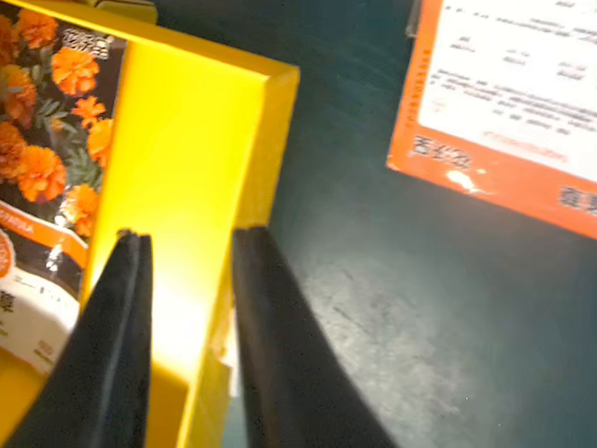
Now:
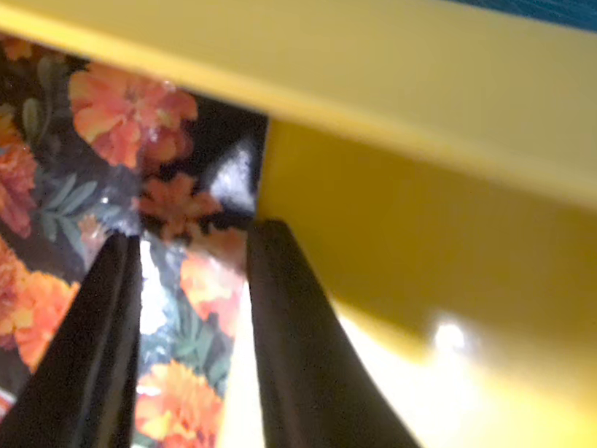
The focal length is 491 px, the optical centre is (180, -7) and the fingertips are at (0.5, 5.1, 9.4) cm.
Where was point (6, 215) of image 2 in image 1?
[21, 118]
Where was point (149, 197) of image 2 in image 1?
[78, 107]
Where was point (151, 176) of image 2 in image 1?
[80, 98]
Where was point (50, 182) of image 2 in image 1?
[41, 101]
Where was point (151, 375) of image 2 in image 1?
[73, 191]
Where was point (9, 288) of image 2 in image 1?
[18, 154]
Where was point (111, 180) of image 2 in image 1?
[64, 100]
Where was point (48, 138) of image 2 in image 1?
[41, 82]
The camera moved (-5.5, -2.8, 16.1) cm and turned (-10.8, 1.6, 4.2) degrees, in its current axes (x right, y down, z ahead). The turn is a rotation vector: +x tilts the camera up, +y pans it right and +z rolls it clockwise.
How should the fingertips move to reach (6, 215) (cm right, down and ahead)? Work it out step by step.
In image 1: (21, 118)
Lens distortion: small
Corrected for the turn = (21, 118) rotated by (10.8, -1.6, -4.2) degrees = (17, 35)
Disparity in y = 35 − 215 = -180 px
Pixels from centre = 35 − (-7) = 42 px
Depth = (focal length × move down − pixels from centre × move ahead) / disparity = (491 × (-2.8) − 42 × 16.1) / (-180) = (-1374.8 − 676.2) / (-180) = -2051 / (-180) = 11.4 cm
Right of the camera ≈ -4.1 cm
Down from the camera ≈ 4.8 cm
Offset = (right, down, depth) − fingertips = (-4.1, 4.8, 11.4) − (0.5, 5.1, 9.4) = (-4.6, -0.3, 2.0) cm
Would closing now pinch that exact spot? no
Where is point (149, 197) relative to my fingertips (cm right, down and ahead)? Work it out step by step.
In image 1: (78, 107)
Lens distortion: small
Corrected for the turn = (78, 107) rotated by (10.8, -1.6, -4.2) degrees = (72, 20)
Disparity in y = 20 − 197 = -177 px
Pixels from centre = 20 − (-7) = 27 px
Depth = (focal length × move down − pixels from centre × move ahead) / disparity = (491 × (-2.8) − 27 × 16.1) / (-177) = (-1374.8 − 434.7) / (-177) = -1809.5 / (-177) = 10.2 cm
Right of the camera ≈ -0.7 cm
Down from the camera ≈ 4.0 cm
Offset = (right, down, depth) − fingertips = (-0.7, 4.0, 10.2) − (0.5, 5.1, 9.4) = (-1.2, -1.1, 0.8) cm
Would closing now pinch that exact spot? maybe
